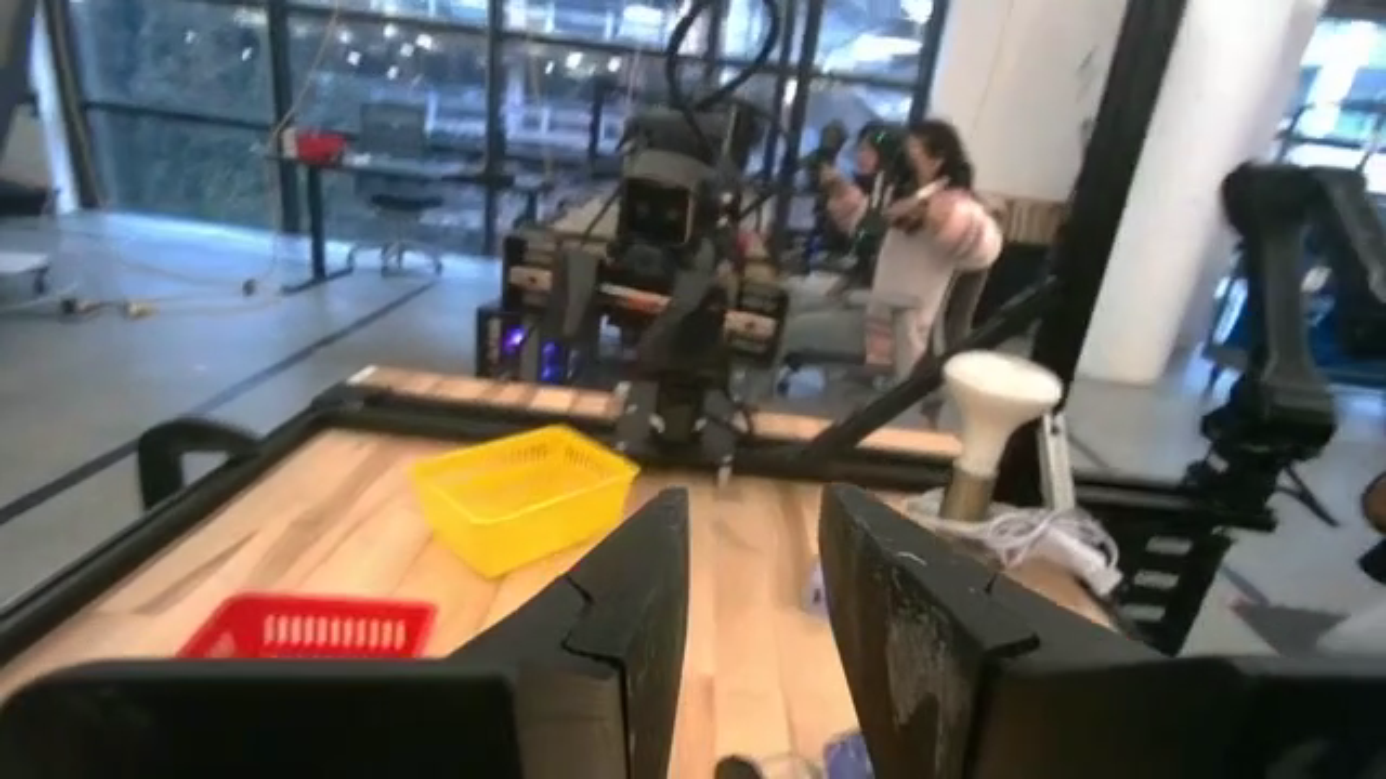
Operator: the yellow basket how wide
[cm] A rough figure will do.
Robot: 16 cm
